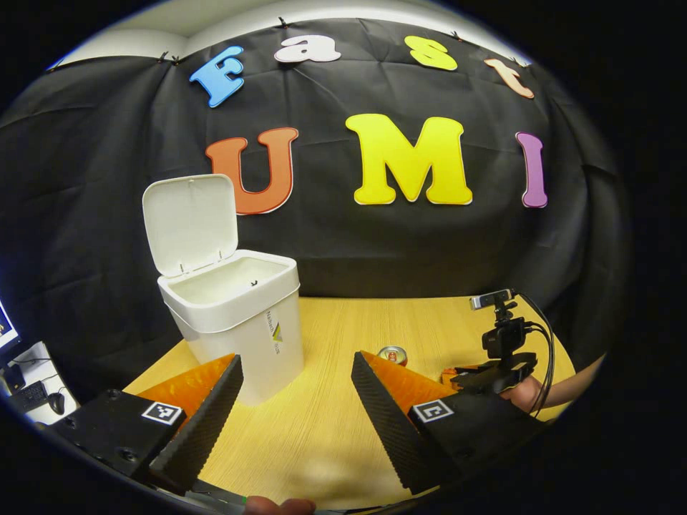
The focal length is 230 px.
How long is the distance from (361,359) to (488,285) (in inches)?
29.59

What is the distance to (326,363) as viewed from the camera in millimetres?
484

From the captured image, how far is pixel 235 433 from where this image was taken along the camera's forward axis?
10.24 inches

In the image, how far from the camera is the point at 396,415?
0.071m

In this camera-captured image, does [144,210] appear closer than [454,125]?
Yes

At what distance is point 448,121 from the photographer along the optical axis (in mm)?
520

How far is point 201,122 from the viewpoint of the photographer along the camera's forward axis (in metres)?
0.550

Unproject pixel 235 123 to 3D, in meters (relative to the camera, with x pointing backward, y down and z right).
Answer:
(-0.557, -0.500, -0.321)

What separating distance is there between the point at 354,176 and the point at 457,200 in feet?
1.009

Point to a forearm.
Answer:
(561, 390)

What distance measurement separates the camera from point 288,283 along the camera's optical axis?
0.345 metres

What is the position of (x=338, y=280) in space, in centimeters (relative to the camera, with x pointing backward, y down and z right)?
(-71.5, 8.0, -1.6)

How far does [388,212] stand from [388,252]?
13.0cm

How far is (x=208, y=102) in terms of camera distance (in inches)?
20.74

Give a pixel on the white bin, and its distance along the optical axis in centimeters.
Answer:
(236, 322), 26.4 centimeters

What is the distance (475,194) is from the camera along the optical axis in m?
0.583

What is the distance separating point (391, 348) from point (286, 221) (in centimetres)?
47.2

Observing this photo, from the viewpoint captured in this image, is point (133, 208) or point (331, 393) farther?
point (133, 208)
